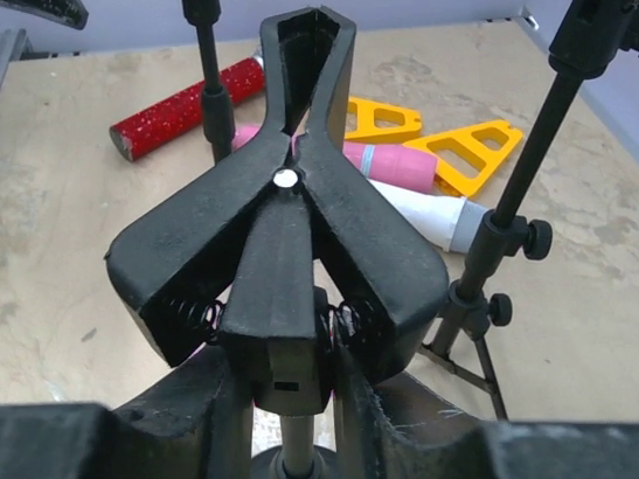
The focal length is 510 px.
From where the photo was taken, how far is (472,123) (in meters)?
0.592

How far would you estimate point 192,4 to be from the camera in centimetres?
30.7

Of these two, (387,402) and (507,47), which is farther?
(507,47)

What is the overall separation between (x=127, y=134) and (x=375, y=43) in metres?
0.367

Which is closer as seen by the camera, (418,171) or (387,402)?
(387,402)

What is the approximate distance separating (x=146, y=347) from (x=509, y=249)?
10.94 inches

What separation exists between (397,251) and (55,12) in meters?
0.321

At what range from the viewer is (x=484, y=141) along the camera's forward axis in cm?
56.9

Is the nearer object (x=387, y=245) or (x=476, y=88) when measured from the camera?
(x=387, y=245)

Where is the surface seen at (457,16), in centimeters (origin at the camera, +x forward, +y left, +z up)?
(79.6, -21.0, 34.0)

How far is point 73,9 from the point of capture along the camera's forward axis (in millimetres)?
312

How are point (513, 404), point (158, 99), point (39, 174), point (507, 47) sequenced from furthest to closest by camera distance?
point (507, 47)
point (158, 99)
point (39, 174)
point (513, 404)

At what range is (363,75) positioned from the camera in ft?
2.121

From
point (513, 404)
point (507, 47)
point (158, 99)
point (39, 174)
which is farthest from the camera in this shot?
point (507, 47)

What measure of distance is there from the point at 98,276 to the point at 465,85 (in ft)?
1.579

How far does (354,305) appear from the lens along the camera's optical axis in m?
0.087

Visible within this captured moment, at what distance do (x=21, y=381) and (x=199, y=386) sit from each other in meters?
0.360

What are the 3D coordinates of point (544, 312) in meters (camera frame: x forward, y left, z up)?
(0.429, -0.188, -0.061)

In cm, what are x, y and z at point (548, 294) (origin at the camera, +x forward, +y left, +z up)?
(44.1, -19.6, -4.8)

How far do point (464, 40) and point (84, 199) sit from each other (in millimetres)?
537

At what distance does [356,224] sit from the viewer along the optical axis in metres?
0.087

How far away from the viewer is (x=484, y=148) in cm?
54.0

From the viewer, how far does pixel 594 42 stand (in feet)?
0.603
